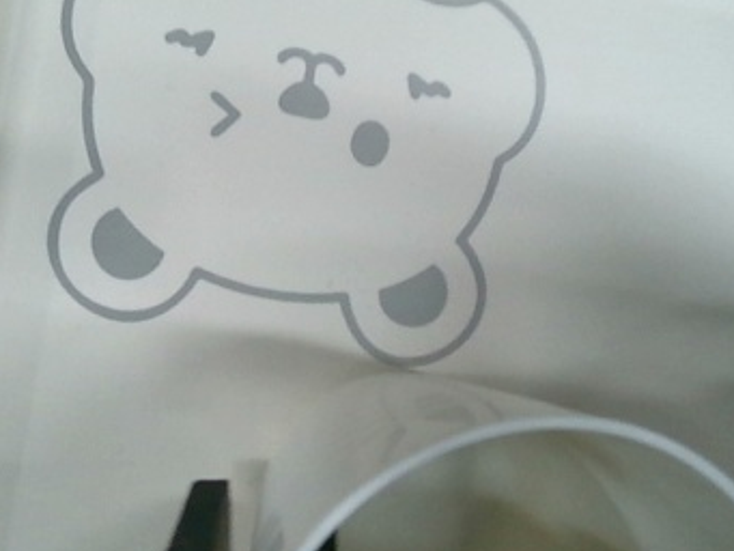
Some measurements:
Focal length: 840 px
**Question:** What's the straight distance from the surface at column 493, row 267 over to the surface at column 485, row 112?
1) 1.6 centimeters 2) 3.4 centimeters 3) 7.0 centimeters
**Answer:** 2

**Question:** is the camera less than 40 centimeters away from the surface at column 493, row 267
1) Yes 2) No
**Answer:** 1

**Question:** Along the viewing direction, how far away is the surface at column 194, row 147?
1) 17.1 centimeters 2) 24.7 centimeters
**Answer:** 1

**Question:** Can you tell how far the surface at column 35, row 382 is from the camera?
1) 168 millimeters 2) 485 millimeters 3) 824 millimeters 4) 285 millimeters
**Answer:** 1

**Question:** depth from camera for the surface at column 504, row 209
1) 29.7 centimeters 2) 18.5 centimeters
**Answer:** 2

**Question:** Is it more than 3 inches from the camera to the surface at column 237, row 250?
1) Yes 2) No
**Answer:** 1

